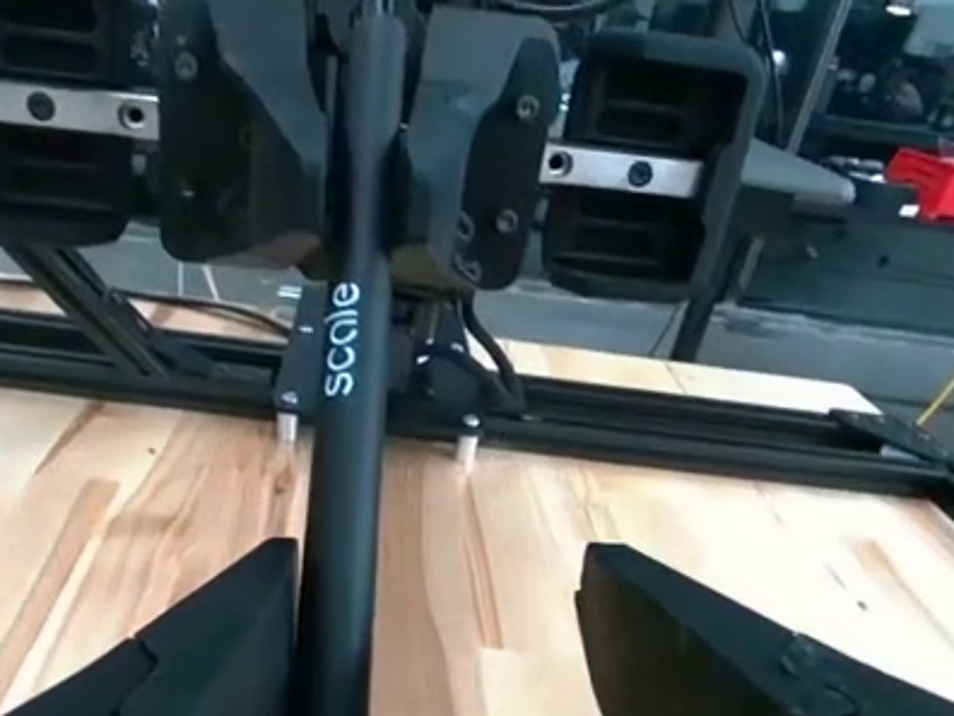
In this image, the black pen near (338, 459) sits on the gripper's left.
